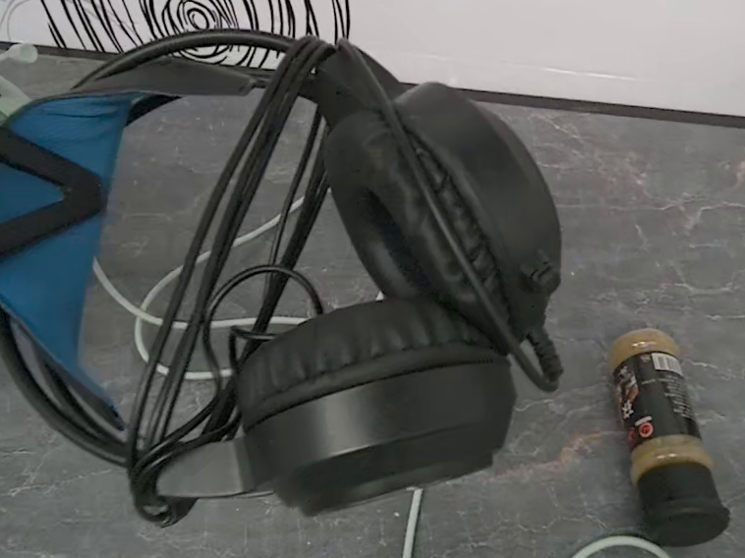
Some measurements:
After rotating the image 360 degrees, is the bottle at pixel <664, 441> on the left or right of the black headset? Right.
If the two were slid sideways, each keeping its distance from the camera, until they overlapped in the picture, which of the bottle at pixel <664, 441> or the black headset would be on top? The black headset.
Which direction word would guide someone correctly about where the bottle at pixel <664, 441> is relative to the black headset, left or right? Right.
